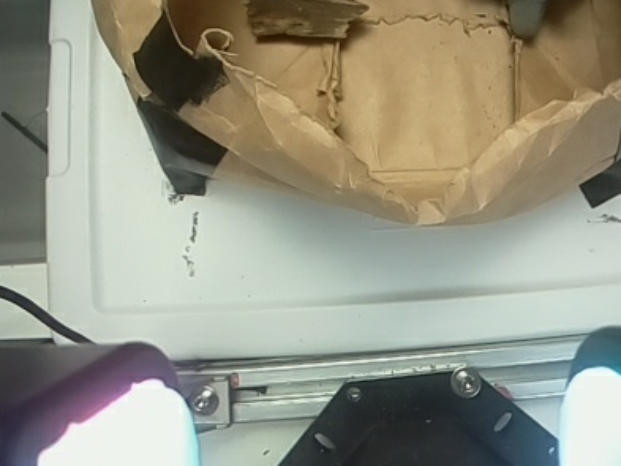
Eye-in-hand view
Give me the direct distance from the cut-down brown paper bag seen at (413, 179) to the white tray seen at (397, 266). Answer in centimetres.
5.0 centimeters
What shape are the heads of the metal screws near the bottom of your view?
Round
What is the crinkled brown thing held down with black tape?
An open paper bag
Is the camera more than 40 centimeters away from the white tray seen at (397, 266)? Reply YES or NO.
NO
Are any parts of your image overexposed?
Yes, the gripper parts in the bottom corners are washed out to bright white.
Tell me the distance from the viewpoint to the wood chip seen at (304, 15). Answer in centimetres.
28.4 centimeters
